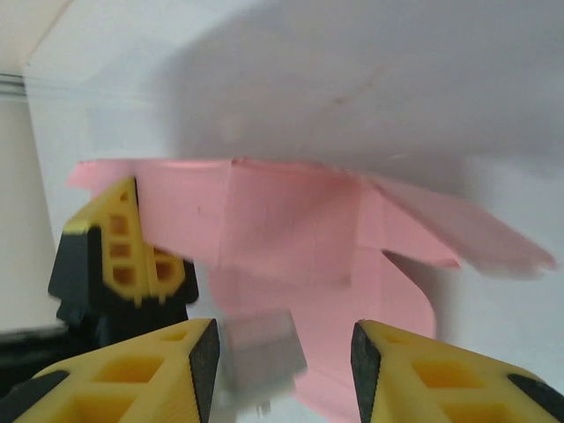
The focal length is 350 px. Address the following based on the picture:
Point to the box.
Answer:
(291, 229)

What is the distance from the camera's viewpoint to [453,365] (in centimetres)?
6.9

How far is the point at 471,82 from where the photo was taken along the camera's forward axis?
0.172 m

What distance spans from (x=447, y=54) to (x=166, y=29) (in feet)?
0.869

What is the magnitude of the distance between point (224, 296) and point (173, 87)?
0.208m

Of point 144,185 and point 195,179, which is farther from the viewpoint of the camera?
point 144,185

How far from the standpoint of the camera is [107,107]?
0.433 m

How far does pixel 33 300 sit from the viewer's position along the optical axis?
67.8 cm

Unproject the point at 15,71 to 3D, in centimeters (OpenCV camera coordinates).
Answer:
(-49.4, -26.1, 64.0)

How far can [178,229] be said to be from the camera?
14.8 centimetres

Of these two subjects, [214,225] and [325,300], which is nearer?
[214,225]

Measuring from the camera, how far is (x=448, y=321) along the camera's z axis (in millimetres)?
197

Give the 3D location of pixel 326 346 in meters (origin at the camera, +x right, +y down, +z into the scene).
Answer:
(0.034, 0.099, 0.254)

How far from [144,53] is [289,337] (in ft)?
1.145

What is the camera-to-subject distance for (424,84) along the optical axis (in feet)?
0.613

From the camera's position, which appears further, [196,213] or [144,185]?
[144,185]

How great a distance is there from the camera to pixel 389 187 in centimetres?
20.7

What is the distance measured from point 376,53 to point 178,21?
0.205 m
